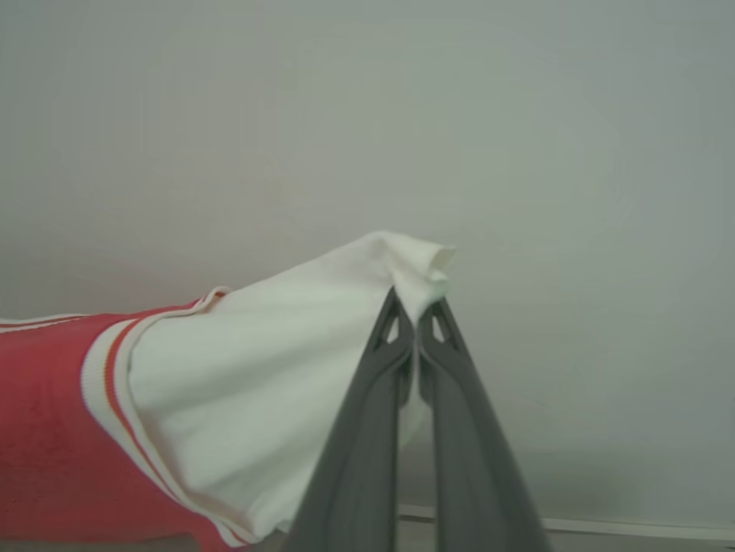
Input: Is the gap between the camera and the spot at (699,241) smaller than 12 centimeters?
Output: no
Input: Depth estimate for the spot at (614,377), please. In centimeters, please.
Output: 33.5 centimeters
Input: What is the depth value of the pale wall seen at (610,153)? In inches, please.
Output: 9.1 inches
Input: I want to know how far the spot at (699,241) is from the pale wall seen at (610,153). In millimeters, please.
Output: 107 millimeters
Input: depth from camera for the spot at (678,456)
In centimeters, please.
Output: 36.9 centimeters
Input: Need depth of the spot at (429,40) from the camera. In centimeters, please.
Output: 22.7 centimeters
